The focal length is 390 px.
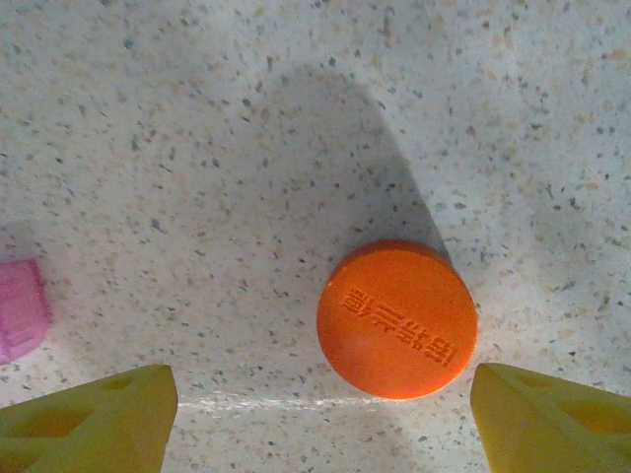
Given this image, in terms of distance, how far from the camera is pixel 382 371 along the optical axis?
0.406 feet

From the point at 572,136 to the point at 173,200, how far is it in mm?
140

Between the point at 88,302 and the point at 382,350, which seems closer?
the point at 382,350

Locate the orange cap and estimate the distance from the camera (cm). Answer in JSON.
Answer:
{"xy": [397, 333], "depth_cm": 12.1}

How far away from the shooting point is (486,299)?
133 mm

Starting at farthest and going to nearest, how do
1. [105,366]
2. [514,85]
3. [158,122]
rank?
[105,366]
[158,122]
[514,85]

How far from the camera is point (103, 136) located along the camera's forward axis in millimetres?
149

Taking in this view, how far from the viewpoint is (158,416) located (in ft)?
0.276

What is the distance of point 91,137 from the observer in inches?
5.91

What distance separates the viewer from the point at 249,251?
0.145 m

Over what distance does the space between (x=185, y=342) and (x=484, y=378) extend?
0.377 feet

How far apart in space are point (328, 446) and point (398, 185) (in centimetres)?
10.5

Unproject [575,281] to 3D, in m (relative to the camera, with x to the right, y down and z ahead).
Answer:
(0.086, 0.014, 0.127)

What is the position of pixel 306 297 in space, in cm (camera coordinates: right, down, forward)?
(-0.4, 2.1, 14.4)

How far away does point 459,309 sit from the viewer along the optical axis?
0.117 metres

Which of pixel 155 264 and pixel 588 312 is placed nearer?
pixel 588 312

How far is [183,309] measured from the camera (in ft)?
0.506

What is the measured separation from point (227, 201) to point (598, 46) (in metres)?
0.130
